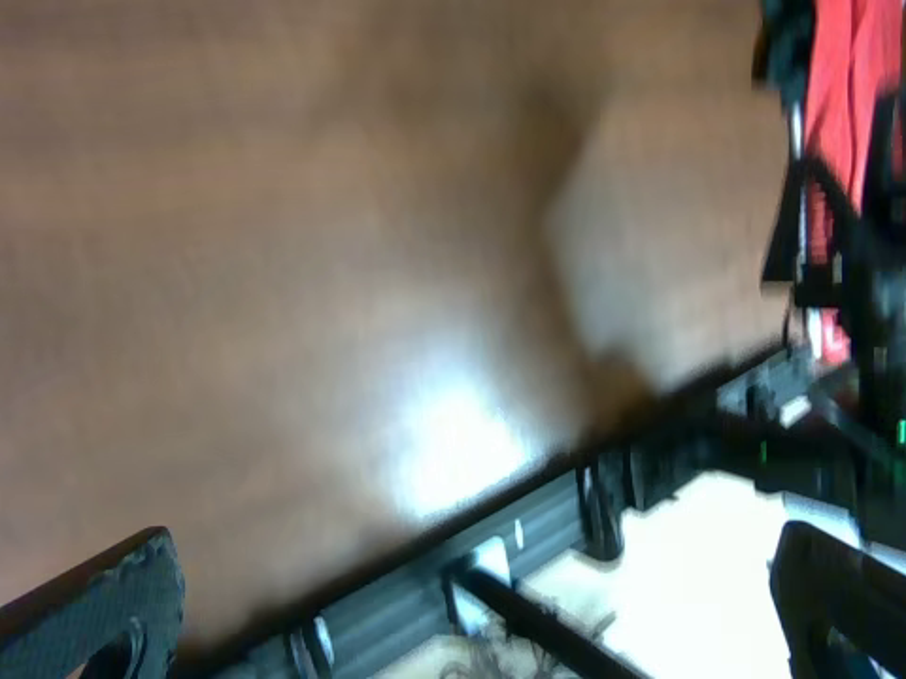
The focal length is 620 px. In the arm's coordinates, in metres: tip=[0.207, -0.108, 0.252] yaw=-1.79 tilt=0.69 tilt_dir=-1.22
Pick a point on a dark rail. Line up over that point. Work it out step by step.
Dark rail: at (389, 612)
Spot straight below the gripper: (182, 356)
Error right in the image ≈ 0.114 m
Error up in the image ≈ -0.173 m
Image right, in the arm's axes = (cos(yaw), sin(yaw)) = (cos(-1.79), sin(-1.79)) = (-0.217, -0.976)
Image up, in the arm's axes = (-sin(yaw), cos(yaw)) = (0.976, -0.217)
Move = error right * image right + error up * image up = 0.114 * (-0.217, -0.976) + (-0.173) * (0.976, -0.217) = (-0.194, -0.074) m
Goal = tip + move = (0.207, -0.108) + (-0.194, -0.074) = (0.013, -0.182) m
Length of the move = sqrt((-0.194)^2 + (-0.074)^2) = 0.208 m
Lined up already (within 0.02 m)? 0.208 >= 0.02, so no
